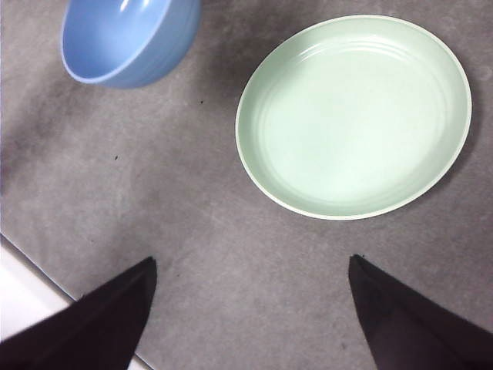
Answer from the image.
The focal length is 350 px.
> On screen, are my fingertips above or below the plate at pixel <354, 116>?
below
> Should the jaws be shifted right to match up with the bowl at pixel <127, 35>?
no
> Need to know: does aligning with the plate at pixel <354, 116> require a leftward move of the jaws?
no
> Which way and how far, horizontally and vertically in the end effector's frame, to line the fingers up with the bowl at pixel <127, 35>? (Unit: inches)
left: 5 in, then up: 3 in
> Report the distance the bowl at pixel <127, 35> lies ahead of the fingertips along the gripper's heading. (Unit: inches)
11 in
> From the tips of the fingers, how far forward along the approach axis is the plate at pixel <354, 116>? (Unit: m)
0.22 m
